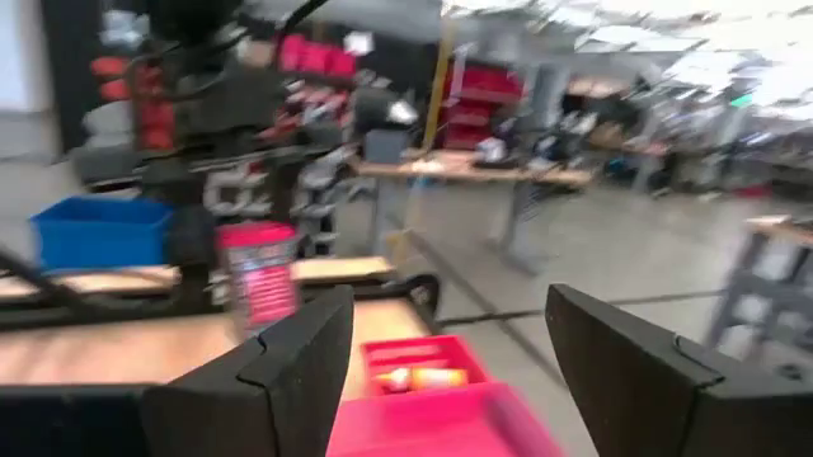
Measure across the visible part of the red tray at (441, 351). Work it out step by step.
Real span ≈ 14.8 cm
Edges: (365, 370), (473, 356)
Span in the image = √((473 - 365)² + (370 - 356)²) = 109 px
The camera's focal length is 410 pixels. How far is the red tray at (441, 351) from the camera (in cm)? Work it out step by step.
Depth = focal length × real span / span in the image = 410 × 14.8 / 109 = 55.7 cm
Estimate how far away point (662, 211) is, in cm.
510.8
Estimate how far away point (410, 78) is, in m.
4.435
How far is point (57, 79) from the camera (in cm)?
377.8
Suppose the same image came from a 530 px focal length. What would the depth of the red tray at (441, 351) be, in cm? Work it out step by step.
Depth = focal length × real span / span in the image = 530 × 14.8 / 109 = 72.0 cm
